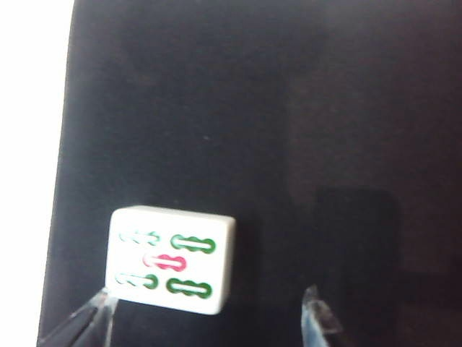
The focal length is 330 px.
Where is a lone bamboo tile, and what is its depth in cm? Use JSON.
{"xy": [172, 259], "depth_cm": 12.3}
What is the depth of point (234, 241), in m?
0.141
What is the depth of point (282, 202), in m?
0.138
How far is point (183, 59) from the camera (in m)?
0.146
